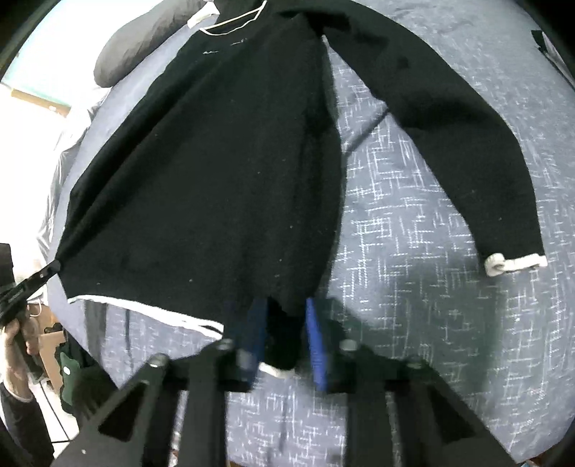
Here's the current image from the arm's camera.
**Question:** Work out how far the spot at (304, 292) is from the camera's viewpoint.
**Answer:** 0.131 m

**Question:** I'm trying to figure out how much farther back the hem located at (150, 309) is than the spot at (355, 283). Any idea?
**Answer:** 0.037 m

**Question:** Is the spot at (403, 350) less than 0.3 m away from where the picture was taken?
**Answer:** yes

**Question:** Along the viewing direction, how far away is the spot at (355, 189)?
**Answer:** 0.149 m

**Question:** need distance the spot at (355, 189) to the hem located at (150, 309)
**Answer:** 0.199 m

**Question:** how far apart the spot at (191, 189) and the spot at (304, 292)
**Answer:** 0.145 m

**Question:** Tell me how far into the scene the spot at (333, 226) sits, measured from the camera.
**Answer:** 0.142 m

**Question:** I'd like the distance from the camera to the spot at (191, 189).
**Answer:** 0.193 m

